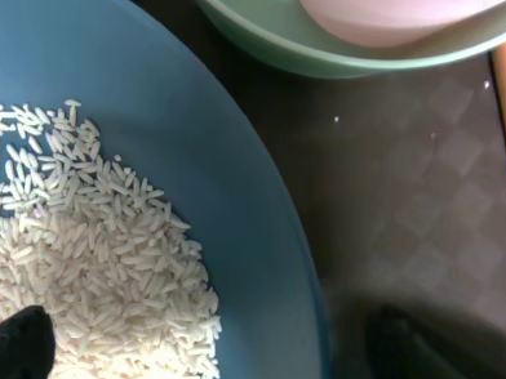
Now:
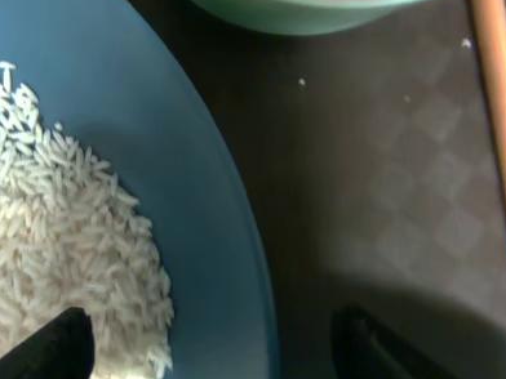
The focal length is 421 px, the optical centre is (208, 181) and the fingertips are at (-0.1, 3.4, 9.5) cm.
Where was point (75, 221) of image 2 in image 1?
[134, 244]
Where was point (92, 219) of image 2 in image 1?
[149, 243]
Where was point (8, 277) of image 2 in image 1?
[75, 295]
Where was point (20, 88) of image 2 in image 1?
[83, 123]
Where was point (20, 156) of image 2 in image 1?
[82, 184]
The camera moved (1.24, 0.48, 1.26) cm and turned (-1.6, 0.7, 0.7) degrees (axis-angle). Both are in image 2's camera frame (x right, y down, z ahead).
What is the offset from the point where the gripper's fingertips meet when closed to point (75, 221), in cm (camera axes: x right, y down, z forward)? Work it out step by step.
Match in image 1: (134, 244)
Lens distortion: small
With the camera's turn undone = (134, 244) rotated by (1.6, -0.7, -0.7) degrees = (130, 233)
Parallax in x = 130 − 75 = 55 px
Pixels from centre = 130 − 208 = -78 px
Depth = (focal length × move right − pixels from centre × move ahead) / parallax = (421 × 1.24 − (-78) × 1.26) / 55 = (522.04 − (-98.28)) / 55 = 620.32 / 55 = 11.3 cm
Right of the camera = (x − centre x) × depth / focal length = (75 − 208) × 11.3 / 421 = -3.6 cm
Down from the camera = (y − centre y) × depth / focal length = (221 − 181) × 11.3 / 421 = 1.1 cm
From the fingertips = (right, down, depth) − fingertips = (-3.6, 1.1, 11.3) − (-0.1, 3.4, 9.5) = (-3.5, -2.3, 1.8) cm
Between the fingers? no
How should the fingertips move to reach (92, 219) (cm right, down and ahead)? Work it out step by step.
Match in image 1: (149, 243)
Lens distortion: small
With the camera's turn undone = (149, 243) rotated by (1.6, -0.7, -0.7) degrees = (145, 232)
Parallax in x = 145 − 92 = 53 px
Pixels from centre = 145 − 208 = -63 px
Depth = (focal length × move right − pixels from centre × move ahead) / parallax = (421 × 1.24 − (-63) × 1.26) / 53 = (522.04 − (-79.38)) / 53 = 601.42 / 53 = 11.3 cm
Right of the camera = (x − centre x) × depth / focal length = (92 − 208) × 11.3 / 421 = -3.1 cm
Down from the camera = (y − centre y) × depth / focal length = (219 − 181) × 11.3 / 421 = 1.0 cm
From the fingertips = (right, down, depth) − fingertips = (-3.1, 1.0, 11.3) − (-0.1, 3.4, 9.5) = (-3.0, -2.4, 1.8) cm
Between the fingers? no
